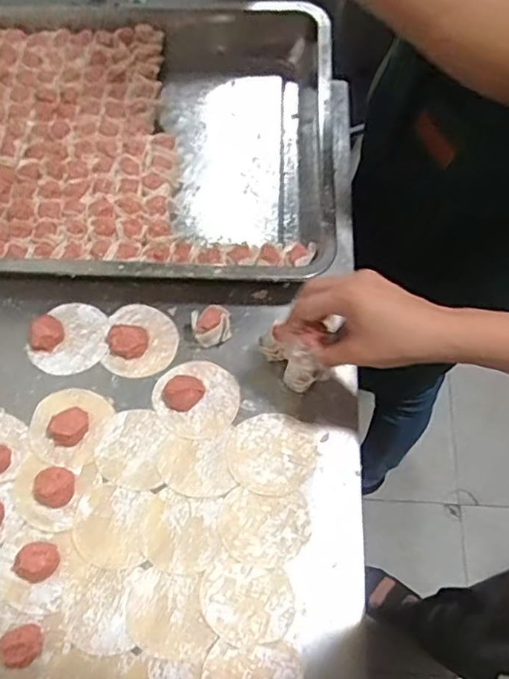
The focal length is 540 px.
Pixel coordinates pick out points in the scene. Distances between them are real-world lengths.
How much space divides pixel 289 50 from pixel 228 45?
7.4cm

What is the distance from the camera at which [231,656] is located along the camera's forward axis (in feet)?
1.348

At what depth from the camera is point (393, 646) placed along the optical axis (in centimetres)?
111.4

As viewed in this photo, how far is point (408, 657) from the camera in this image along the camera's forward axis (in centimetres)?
110.8

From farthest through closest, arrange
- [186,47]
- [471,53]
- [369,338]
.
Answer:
1. [186,47]
2. [471,53]
3. [369,338]

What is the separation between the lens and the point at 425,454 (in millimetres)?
1316

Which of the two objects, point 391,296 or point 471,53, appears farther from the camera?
point 471,53

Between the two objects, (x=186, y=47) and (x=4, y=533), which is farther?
(x=186, y=47)

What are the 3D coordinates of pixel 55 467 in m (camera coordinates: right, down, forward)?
(-0.185, 0.119, 0.475)

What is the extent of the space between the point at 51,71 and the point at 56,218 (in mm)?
218

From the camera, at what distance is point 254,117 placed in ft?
2.394

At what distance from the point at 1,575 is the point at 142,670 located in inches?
5.96

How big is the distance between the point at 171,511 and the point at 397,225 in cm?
64.5

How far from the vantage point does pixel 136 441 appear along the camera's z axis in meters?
0.507

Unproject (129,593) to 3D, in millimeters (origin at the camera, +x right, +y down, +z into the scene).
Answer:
(-109, 221, 431)

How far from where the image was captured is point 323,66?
2.405 feet

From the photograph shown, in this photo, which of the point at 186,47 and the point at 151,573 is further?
the point at 186,47

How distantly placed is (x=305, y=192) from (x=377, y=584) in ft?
2.783

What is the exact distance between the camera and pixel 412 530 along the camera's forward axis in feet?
4.185

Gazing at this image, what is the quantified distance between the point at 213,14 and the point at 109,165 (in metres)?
0.248

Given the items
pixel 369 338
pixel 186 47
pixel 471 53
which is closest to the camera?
pixel 369 338

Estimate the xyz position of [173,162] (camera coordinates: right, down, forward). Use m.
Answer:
(-0.094, -0.182, 0.653)

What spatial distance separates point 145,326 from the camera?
0.579 meters
